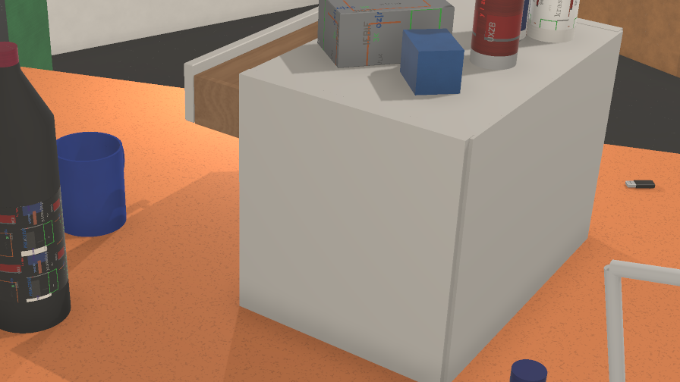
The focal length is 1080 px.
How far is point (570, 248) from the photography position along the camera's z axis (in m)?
1.351

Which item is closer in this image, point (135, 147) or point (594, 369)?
point (594, 369)

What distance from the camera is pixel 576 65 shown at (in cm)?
116.7

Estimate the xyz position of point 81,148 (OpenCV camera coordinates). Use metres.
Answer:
(-0.331, -0.054, 1.386)

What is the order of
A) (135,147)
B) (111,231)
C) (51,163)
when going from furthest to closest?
(135,147)
(111,231)
(51,163)

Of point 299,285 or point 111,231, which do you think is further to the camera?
point 111,231

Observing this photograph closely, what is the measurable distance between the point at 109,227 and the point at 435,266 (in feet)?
1.612

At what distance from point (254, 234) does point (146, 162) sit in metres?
0.422

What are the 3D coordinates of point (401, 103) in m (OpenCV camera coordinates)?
(0.060, -0.085, 1.051)

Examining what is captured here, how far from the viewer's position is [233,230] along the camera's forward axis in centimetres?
138.4

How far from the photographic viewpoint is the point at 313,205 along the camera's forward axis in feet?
3.646

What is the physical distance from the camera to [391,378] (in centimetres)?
112.5

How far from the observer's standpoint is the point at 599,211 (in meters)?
1.472

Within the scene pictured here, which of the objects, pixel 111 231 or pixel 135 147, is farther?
pixel 135 147

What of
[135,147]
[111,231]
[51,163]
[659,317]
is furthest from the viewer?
[135,147]

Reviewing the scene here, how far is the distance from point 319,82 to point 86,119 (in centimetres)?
68.7

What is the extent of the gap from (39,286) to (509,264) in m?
0.504

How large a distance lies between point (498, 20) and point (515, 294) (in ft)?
1.026

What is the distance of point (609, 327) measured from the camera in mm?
803

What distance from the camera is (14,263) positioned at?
1126mm

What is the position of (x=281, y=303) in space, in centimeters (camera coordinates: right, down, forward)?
(-6.4, 12.4, 119.2)

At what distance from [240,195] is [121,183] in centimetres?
25.5

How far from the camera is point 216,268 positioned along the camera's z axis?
1.300m
